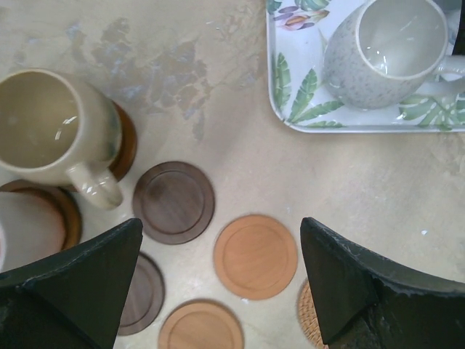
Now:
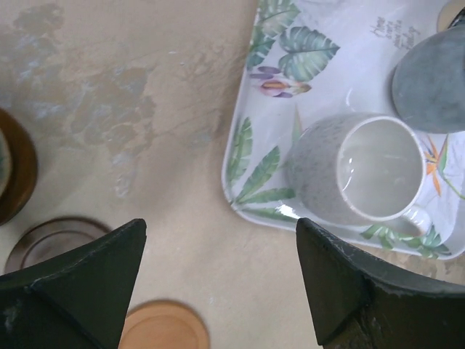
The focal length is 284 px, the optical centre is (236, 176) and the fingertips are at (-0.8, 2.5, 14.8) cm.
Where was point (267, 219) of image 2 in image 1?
[319, 128]
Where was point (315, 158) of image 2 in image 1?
[340, 54]
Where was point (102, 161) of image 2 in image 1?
[178, 117]
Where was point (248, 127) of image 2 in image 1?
[283, 60]
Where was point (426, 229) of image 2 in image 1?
out of view
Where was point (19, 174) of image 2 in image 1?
[127, 140]
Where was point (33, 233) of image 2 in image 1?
[144, 178]
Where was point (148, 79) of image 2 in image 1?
[196, 48]
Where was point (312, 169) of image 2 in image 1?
[341, 64]
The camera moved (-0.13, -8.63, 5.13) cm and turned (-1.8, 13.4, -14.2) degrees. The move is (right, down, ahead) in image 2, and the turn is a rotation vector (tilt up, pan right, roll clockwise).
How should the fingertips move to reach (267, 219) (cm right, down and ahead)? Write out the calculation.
In image 1: (319, 128)
Lens distortion: small
Corrected for the turn = (319, 128) rotated by (1.8, -13.4, 14.2) degrees = (261, 134)
Shift in y = 134 − 219 = -85 px
Pixels from centre = 134 − 176 = -42 px
Depth = (focal length × move down − pixels from centre × move ahead) ÷ shift = (284 × (-8.63) − (-42) × 5.13) ÷ (-85) = (-2450.92 − (-215.46)) ÷ (-85) = -2235.46 ÷ (-85) = 26.3 cm
Right of the camera = (x − centre x) × depth ÷ focal length = (267 − 236) × 26.3 ÷ 284 = 2.9 cm
Down from the camera = (y − centre y) × depth ÷ focal length = (219 − 176) × 26.3 ÷ 284 = 4.0 cm
Offset = (right, down, depth) − fingertips = (2.9, 4.0, 26.3) − (-0.8, 2.5, 14.8) = (3.7, 1.5, 11.5) cm
Between the fingers? no
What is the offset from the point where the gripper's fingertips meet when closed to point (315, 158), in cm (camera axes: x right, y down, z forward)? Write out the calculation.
In image 1: (340, 54)
Lens distortion: small
Corrected for the turn = (340, 54) rotated by (1.8, -13.4, 14.2) degrees = (297, 72)
Shift in y = 72 − 158 = -86 px
Pixels from centre = 72 − 176 = -104 px
Depth = (focal length × move down − pixels from centre × move ahead) ÷ shift = (284 × (-8.63) − (-104) × 5.13) ÷ (-86) = (-2450.92 − (-533.52)) ÷ (-86) = -1917.4 ÷ (-86) = 22.3 cm
Right of the camera = (x − centre x) × depth ÷ focal length = (315 − 236) × 22.3 ÷ 284 = 6.2 cm
Down from the camera = (y − centre y) × depth ÷ focal length = (158 − 176) × 22.3 ÷ 284 = -1.4 cm
Offset = (right, down, depth) − fingertips = (6.2, -1.4, 22.3) − (-0.8, 2.5, 14.8) = (7.0, -3.9, 7.5) cm
Between the fingers? no
